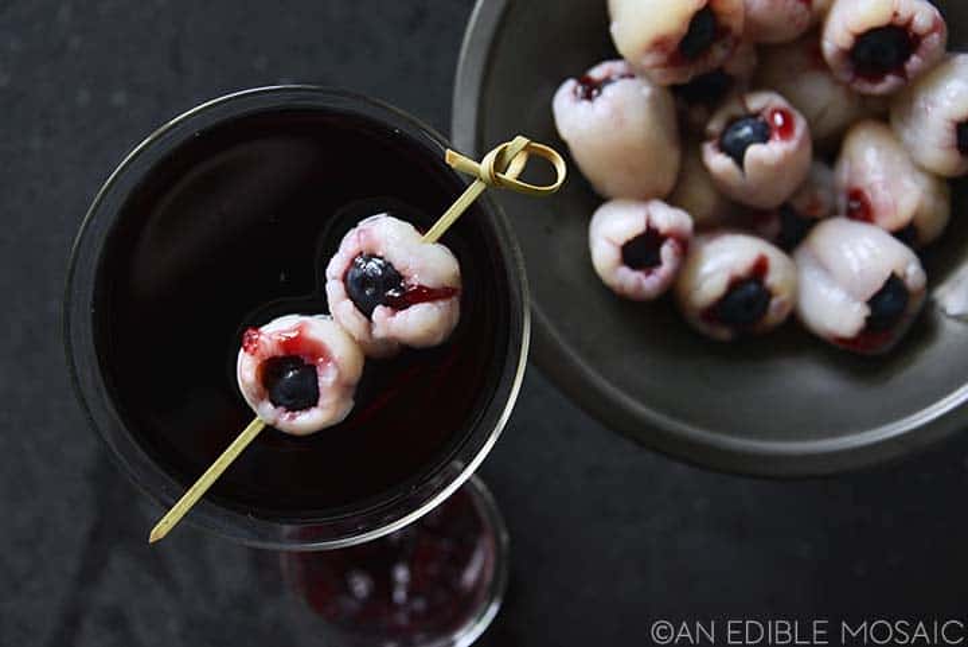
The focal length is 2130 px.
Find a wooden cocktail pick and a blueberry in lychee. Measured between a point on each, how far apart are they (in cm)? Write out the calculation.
Wooden cocktail pick: pixel (487, 176), depth ≈ 46.7 cm
Blueberry in lychee: pixel (373, 283), depth ≈ 47.8 cm
Difference in the image plane ≈ 3.4 cm
Depth difference = 47.8 - 46.7 = 1.1 cm
Distance = sqrt(difference in the image plane^2 + depth difference^2) = sqrt(3.4^2 + 1.1^2) = 3.6 cm
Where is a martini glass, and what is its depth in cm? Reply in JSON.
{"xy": [262, 264], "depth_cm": 50.3}
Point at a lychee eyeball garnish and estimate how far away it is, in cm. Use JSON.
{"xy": [393, 287], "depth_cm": 47.7}
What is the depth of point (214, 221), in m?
0.507
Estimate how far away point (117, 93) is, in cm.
62.1
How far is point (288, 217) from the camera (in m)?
0.506
